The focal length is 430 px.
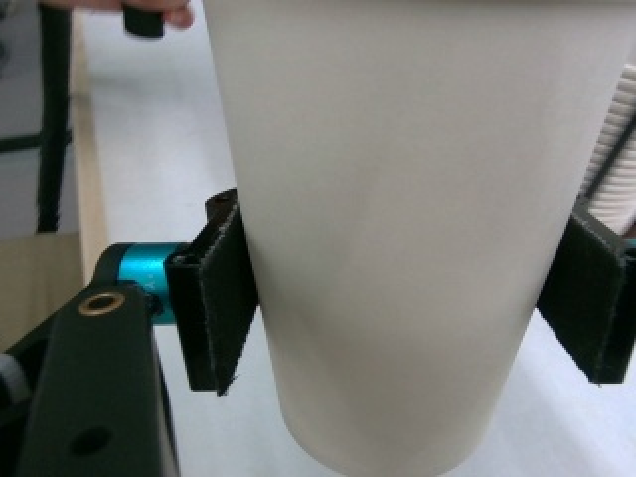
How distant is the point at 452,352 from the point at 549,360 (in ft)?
0.45

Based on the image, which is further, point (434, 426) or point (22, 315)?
point (22, 315)

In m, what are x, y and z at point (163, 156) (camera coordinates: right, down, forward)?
(-0.101, -0.055, 0.295)

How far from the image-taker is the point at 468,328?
75 millimetres

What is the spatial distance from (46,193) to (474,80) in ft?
1.40

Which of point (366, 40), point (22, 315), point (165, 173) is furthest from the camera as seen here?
point (22, 315)

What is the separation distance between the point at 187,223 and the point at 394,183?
0.683 feet

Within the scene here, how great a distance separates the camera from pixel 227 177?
278 millimetres

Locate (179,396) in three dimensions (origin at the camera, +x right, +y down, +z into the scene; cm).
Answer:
(-5.6, 6.4, 18.0)

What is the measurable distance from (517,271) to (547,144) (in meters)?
0.02

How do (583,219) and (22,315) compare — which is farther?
(22,315)

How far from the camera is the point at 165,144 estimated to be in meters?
0.30

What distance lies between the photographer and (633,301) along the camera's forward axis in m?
0.07

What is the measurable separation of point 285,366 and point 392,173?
56mm

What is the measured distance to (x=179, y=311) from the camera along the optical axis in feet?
0.27

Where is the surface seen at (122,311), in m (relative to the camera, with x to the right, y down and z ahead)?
(-0.030, 0.011, 0.070)

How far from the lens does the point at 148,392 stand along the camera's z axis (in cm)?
5.5

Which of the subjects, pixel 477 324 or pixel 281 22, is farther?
pixel 477 324

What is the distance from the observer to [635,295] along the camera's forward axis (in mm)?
71

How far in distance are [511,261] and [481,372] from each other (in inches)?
1.11

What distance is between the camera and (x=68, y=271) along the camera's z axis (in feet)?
1.16

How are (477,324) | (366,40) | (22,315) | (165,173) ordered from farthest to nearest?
(22,315) > (165,173) > (477,324) > (366,40)

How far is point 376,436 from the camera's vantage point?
9.2cm
